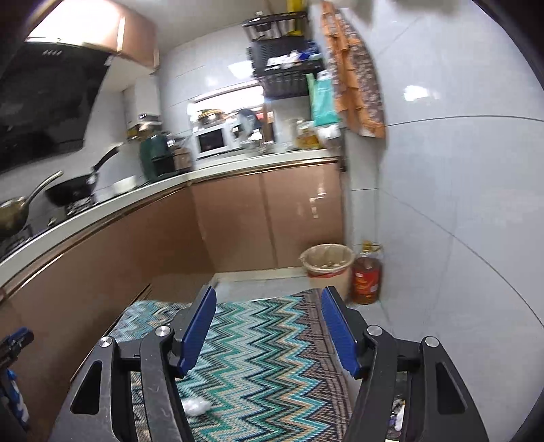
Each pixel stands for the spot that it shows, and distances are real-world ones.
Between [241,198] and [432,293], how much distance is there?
1.081 metres

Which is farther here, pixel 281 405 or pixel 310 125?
pixel 310 125

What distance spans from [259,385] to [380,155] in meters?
0.957

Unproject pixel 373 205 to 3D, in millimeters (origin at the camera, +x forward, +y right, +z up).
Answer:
(965, 532, 162)

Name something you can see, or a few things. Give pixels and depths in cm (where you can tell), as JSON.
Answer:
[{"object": "beige lined bin", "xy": [327, 264]}, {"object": "tiled wall", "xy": [459, 204]}, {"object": "rug", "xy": [265, 343], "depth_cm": 39.6}, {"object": "oil bottle", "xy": [366, 277], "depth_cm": 97.7}]

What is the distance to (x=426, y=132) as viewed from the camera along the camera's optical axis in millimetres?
411

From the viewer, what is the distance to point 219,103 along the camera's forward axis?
1.557 metres

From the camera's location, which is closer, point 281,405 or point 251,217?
point 281,405

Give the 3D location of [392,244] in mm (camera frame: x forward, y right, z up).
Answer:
(830, 556, -33)

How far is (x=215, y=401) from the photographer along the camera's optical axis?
27.5cm

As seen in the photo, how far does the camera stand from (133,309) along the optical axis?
1.752 feet

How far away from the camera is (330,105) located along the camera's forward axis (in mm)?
758

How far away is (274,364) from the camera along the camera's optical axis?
34.4cm

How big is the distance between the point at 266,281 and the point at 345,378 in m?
1.141

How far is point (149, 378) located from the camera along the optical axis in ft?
0.159

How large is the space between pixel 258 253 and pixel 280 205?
35.5cm

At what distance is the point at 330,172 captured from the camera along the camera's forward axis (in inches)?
43.26

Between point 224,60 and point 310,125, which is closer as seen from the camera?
point 310,125
